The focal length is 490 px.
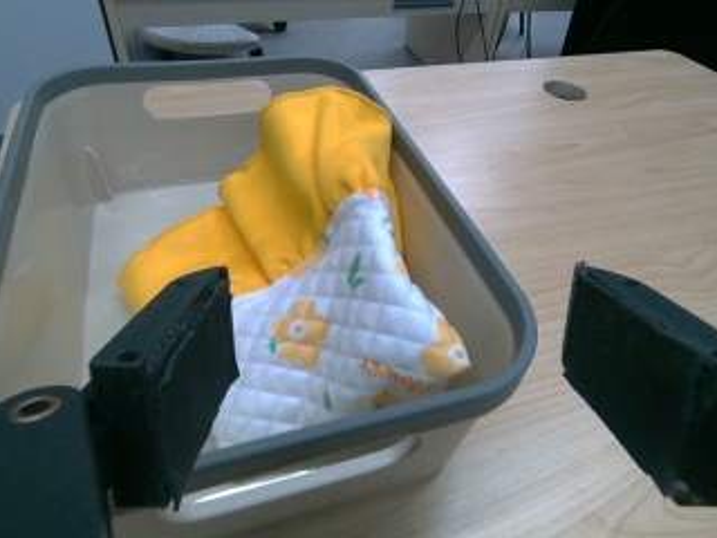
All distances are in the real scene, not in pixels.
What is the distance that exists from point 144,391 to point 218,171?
31.5 centimetres

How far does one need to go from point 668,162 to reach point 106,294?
0.48m

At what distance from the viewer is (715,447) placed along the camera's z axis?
0.229ft

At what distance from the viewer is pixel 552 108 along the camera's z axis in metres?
0.51

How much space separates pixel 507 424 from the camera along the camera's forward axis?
24.8 centimetres

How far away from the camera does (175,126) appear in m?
0.33

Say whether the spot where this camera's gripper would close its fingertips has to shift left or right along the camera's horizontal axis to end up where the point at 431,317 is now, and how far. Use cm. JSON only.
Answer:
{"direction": "right", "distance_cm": 2.1}

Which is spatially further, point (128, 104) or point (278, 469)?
point (128, 104)

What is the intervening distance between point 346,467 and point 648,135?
0.48 metres

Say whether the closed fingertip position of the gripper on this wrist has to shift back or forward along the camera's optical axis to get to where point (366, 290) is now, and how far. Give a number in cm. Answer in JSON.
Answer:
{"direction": "forward", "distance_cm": 8.3}

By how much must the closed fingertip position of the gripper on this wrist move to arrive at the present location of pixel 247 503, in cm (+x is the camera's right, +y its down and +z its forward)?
(-4.5, 7.2, 5.0)

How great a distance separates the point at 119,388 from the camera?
0.212ft

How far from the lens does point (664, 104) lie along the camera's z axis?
0.54 metres

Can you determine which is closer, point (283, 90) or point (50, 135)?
point (50, 135)

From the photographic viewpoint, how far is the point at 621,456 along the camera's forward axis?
0.793 feet

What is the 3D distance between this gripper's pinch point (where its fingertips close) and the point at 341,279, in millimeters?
100

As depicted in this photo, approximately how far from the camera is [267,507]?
17.7 centimetres

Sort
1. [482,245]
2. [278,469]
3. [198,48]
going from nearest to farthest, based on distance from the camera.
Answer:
[278,469]
[482,245]
[198,48]

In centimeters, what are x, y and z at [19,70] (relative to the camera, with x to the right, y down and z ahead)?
(-87.1, -50.9, 122.2)

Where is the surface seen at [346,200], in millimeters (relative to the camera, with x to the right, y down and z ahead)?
(-6, -30, 217)

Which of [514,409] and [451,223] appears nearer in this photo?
[451,223]

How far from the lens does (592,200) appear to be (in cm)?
39.6

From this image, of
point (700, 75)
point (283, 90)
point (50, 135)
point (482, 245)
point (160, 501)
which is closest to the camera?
point (160, 501)

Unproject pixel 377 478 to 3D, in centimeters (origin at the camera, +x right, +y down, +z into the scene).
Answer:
(0.7, 8.2, 18.9)

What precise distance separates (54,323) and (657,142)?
1.724ft

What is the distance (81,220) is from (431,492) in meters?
0.25
